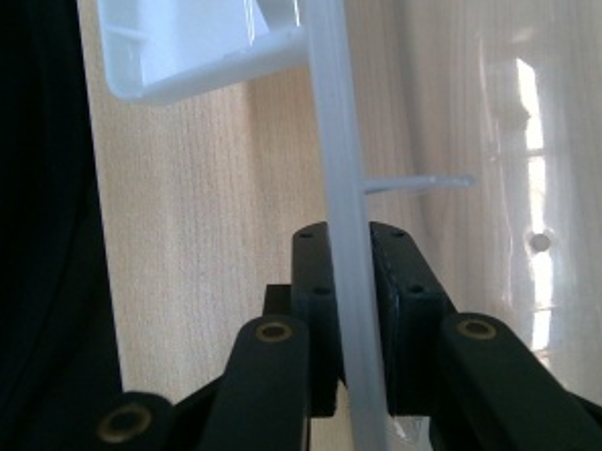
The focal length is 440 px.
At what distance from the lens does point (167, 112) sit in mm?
162

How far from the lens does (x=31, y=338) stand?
0.21m

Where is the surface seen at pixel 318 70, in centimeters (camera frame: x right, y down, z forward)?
(0.3, -2.4, 6.8)

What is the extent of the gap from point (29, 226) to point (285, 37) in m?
0.18

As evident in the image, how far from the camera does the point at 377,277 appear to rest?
8.2 centimetres

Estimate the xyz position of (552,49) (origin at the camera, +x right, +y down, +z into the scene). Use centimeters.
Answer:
(8.9, -6.2, 15.4)

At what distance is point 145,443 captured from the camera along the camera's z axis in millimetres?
52

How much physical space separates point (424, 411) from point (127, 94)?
85mm

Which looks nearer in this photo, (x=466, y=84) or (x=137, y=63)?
(x=137, y=63)

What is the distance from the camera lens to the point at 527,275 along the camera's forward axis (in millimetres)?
157

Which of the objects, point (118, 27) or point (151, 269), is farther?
point (151, 269)

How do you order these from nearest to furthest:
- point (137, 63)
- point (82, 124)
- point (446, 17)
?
1. point (137, 63)
2. point (446, 17)
3. point (82, 124)

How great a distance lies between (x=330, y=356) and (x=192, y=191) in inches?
4.10

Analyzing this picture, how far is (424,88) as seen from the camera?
156 millimetres

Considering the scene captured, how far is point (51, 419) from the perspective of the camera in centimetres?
22.6

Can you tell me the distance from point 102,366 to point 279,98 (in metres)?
0.17

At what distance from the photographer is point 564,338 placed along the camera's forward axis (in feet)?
0.52

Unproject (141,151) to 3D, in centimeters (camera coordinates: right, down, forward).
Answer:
(-5.8, -2.7, 16.3)

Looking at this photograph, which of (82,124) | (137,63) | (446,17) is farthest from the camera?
(82,124)

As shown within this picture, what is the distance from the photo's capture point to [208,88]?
92mm

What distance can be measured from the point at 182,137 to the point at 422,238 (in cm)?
9.4

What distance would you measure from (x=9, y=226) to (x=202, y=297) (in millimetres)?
100

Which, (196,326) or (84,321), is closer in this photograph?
(196,326)
